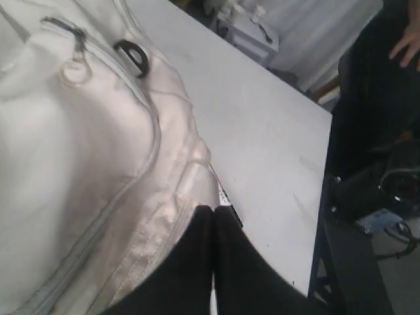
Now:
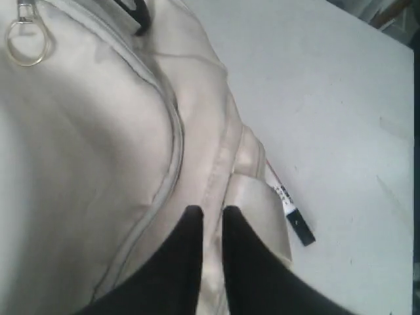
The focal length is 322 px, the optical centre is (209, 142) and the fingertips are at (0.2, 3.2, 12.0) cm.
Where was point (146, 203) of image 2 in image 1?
[132, 175]
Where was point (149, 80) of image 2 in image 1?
[144, 103]
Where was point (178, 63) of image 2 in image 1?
[163, 97]
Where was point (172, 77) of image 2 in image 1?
[158, 104]
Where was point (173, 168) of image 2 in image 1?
[152, 156]
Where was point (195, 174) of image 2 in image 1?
[165, 161]
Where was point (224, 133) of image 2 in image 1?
[186, 139]
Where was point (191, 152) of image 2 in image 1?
[164, 148]
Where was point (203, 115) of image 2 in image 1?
[175, 128]
